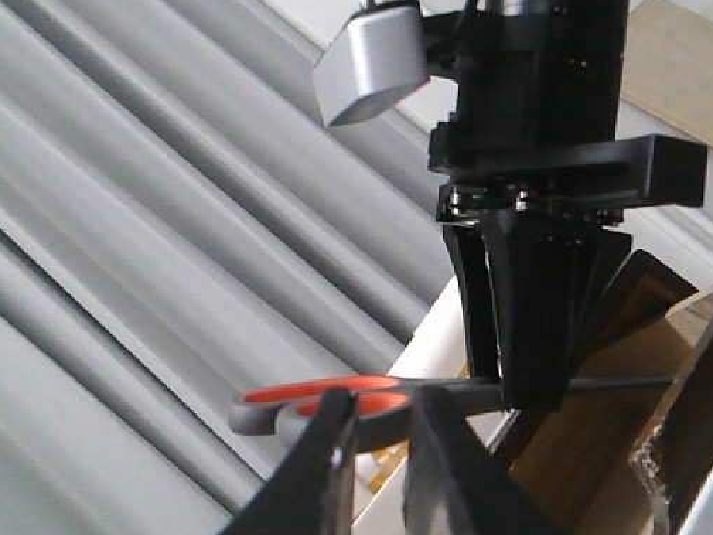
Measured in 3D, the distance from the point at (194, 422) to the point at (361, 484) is 55.5 centimetres.
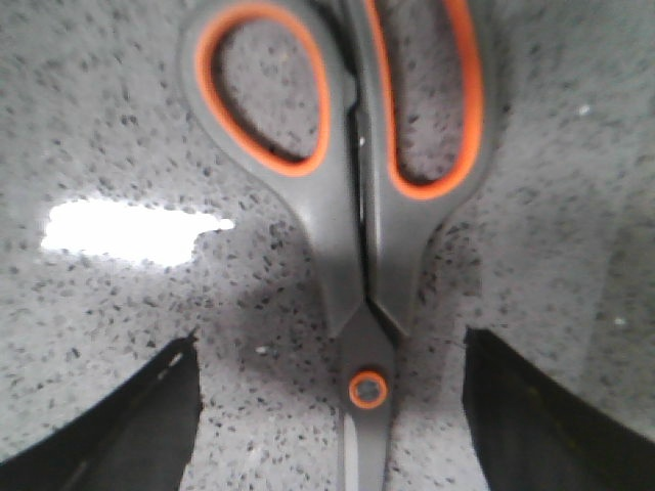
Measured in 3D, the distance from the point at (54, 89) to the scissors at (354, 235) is 8.6 centimetres.
